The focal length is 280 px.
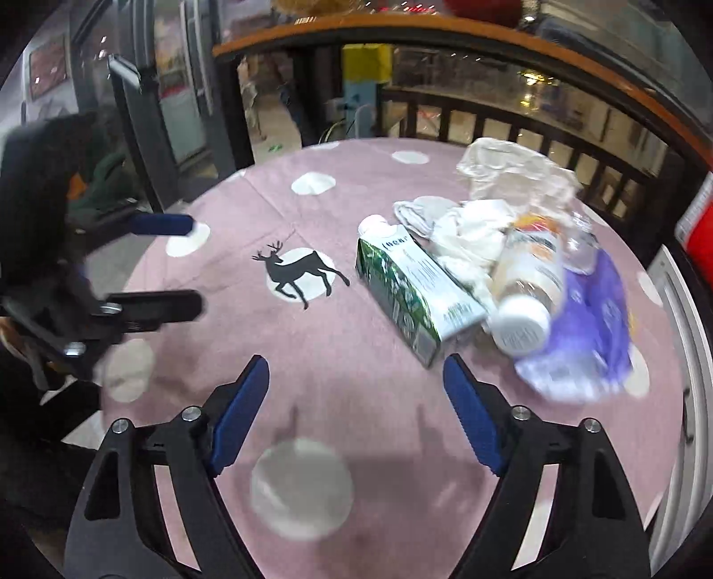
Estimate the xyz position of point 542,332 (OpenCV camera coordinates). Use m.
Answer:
(0.113, 0.027, 0.139)

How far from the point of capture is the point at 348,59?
91.1 cm

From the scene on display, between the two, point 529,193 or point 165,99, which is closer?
point 529,193

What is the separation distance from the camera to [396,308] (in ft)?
0.667

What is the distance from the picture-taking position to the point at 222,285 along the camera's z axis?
25.5 cm

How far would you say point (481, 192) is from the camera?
25.4 cm

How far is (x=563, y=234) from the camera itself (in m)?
0.224

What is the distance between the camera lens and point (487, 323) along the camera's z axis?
0.563ft

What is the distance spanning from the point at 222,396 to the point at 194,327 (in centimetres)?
17.3

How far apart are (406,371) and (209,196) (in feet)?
1.328

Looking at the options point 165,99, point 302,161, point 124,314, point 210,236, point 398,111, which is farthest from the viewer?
point 165,99

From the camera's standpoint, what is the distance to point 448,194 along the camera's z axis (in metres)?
0.369

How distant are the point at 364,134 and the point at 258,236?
74.4 centimetres

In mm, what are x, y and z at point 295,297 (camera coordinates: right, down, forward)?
(-56, 8, 244)

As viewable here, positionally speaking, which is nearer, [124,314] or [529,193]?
[124,314]

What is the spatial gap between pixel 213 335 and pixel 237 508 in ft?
0.482

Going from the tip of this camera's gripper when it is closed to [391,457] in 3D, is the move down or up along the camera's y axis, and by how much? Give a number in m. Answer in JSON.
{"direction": "down", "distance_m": 0.073}

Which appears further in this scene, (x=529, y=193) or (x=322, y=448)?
(x=529, y=193)

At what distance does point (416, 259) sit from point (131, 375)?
0.912 feet

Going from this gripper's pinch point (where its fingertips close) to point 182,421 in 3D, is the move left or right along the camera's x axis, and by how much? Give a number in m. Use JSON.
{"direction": "left", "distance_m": 0.055}

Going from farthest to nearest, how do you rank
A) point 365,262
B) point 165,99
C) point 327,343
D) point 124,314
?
1. point 165,99
2. point 365,262
3. point 327,343
4. point 124,314

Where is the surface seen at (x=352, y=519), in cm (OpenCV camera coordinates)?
(-0.3, 14.3, 12.4)

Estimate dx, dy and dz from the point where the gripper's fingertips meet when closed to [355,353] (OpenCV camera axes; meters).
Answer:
(-0.002, 0.013, 0.077)

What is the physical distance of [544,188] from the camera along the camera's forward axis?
21.9cm

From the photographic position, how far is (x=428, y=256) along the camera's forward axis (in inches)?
8.19

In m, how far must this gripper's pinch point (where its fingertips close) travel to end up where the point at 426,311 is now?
0.066

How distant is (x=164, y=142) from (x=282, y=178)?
1938 mm
